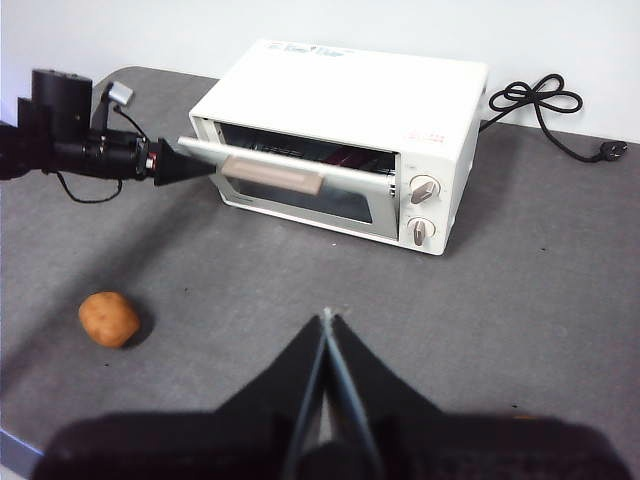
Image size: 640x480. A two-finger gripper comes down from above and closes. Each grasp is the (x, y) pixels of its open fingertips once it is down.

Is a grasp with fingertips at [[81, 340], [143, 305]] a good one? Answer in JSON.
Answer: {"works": true}

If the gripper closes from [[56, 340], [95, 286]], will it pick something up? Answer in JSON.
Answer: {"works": false, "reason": "misses"}

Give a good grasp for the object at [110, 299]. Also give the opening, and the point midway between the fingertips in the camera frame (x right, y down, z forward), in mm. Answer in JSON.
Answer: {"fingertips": [[86, 343], [139, 302]], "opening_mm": 82, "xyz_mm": [-290, 114, 612]}

